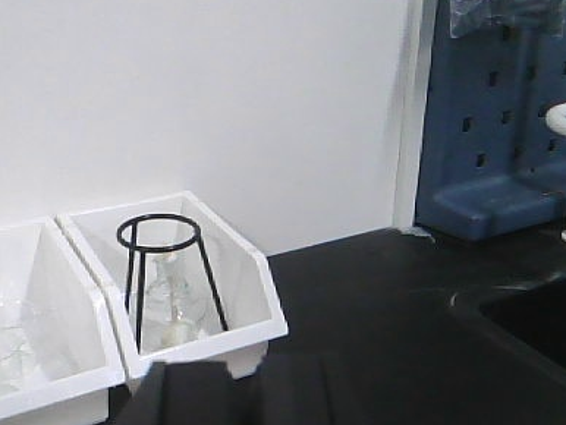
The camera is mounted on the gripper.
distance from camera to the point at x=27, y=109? Seen from the camera, the point at x=27, y=109 lies at a depth of 70 centimeters.
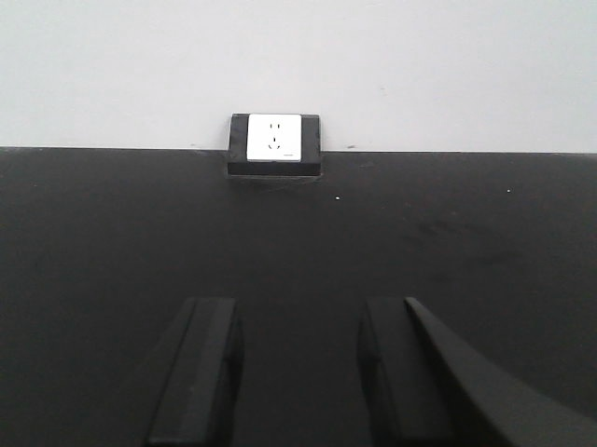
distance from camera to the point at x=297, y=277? Seen from the camera, the point at x=297, y=277 lies at a depth of 53 centimeters.
